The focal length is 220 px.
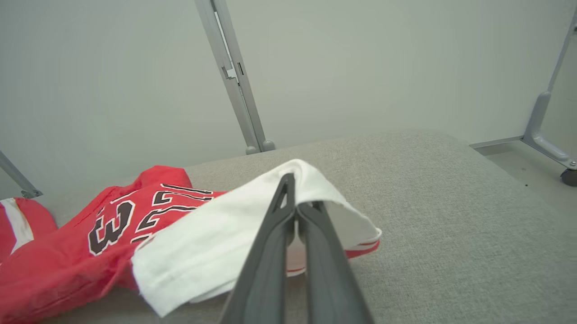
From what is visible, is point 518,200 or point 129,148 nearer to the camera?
point 518,200

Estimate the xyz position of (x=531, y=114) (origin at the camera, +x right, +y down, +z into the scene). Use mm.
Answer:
(812, -155, 715)

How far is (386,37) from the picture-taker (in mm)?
601

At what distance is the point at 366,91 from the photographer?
0.679m

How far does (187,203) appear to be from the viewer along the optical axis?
230mm

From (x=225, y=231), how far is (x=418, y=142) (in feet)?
1.224

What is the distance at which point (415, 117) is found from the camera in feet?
2.383

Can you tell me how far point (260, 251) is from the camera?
63mm

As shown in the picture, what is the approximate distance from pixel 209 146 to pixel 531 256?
30.34 inches

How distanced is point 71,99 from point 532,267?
106.7cm

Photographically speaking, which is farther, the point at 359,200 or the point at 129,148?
the point at 129,148

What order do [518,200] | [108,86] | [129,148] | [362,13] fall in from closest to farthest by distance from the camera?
[518,200] → [362,13] → [108,86] → [129,148]

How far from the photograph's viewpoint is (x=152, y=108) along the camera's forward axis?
2.277 ft

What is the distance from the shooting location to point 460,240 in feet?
0.705

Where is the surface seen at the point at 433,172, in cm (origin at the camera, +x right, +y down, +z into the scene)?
(19.8, 1.7, 30.4)

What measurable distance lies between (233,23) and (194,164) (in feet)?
1.566

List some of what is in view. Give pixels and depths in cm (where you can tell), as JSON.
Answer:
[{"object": "white sleeve", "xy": [216, 248], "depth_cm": 10.9}, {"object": "garment", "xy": [68, 261]}]

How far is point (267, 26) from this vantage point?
589 mm
